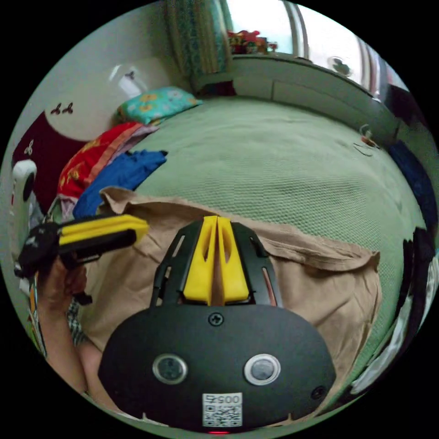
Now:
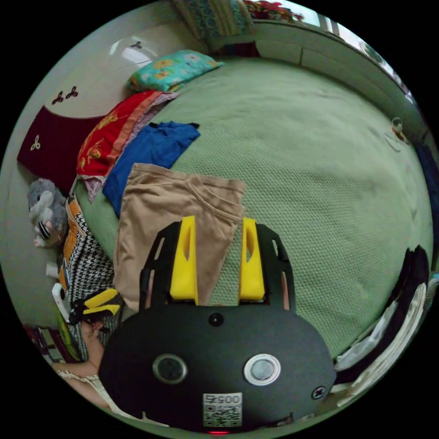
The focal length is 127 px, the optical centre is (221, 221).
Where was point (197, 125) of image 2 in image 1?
[166, 153]
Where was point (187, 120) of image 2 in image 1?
[159, 148]
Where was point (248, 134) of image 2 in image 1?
[211, 157]
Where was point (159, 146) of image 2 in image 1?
[126, 170]
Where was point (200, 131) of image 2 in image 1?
[167, 157]
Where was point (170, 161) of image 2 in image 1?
[135, 183]
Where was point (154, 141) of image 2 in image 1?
[125, 166]
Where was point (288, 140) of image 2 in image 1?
[251, 158]
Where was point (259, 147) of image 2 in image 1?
[220, 166]
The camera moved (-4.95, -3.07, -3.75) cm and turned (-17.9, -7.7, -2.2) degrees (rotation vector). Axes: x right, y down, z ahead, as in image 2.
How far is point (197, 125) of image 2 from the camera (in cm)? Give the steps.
In image 1: (166, 153)
Lens distortion: too large to triangulate
Depth by eye ≈ 31.7 cm
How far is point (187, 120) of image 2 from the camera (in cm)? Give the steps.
In image 1: (159, 148)
Lens distortion: too large to triangulate
Depth by eye ≈ 35.0 cm
